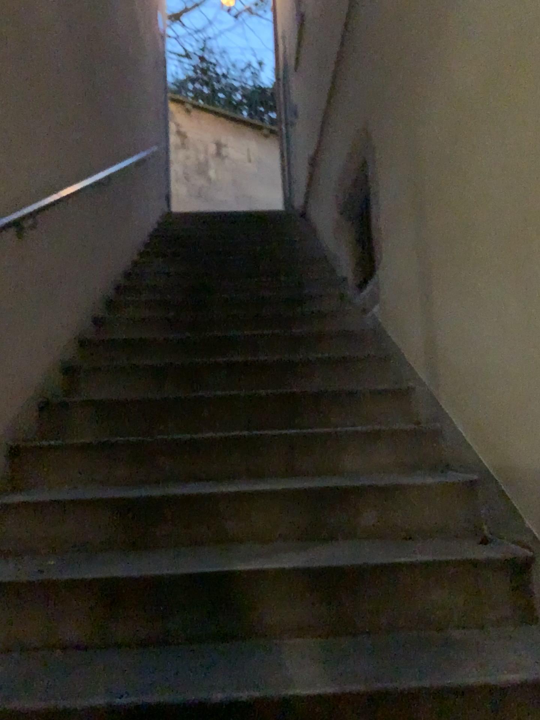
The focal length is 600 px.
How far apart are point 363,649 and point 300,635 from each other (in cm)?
17

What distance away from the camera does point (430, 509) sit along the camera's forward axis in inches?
76.3

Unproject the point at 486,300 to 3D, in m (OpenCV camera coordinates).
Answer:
(0.66, -0.16, 1.84)

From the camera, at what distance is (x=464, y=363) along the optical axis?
2.00 metres

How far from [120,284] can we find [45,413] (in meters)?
1.92

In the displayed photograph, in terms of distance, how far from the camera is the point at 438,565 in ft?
5.27

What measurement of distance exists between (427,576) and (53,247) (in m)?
2.16

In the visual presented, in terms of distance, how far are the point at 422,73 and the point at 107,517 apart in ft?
6.39

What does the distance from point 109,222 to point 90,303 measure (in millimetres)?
814

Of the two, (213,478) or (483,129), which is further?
(213,478)

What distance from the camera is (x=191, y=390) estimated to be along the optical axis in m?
2.76

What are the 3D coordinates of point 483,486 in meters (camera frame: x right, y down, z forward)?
(0.69, 0.43, 1.92)

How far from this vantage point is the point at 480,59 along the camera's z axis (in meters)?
1.77

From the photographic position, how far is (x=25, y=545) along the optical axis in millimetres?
1824

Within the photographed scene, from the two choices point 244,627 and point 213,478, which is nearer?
point 244,627

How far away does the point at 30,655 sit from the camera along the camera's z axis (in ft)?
4.78

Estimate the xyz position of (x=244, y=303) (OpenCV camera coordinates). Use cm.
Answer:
(-16, -32, 394)

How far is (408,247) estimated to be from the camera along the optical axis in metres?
2.63

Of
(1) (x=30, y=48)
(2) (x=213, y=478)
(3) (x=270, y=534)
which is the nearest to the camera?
(3) (x=270, y=534)

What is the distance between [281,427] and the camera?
2479 millimetres

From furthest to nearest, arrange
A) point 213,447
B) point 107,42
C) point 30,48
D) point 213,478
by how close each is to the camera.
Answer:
point 107,42 > point 30,48 > point 213,447 > point 213,478

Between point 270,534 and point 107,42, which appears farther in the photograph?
point 107,42

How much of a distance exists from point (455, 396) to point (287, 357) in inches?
48.4
